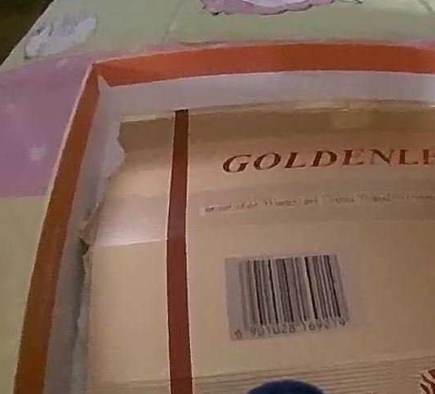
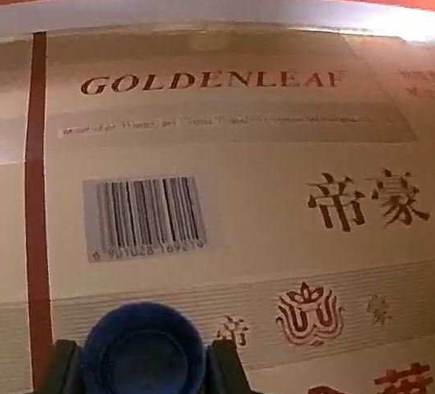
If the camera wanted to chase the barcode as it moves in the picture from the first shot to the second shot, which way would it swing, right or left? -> left
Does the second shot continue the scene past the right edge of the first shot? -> yes
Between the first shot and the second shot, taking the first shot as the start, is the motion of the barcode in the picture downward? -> no
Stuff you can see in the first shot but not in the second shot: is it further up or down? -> up
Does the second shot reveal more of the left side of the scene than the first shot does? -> no
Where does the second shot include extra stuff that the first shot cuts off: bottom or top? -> bottom
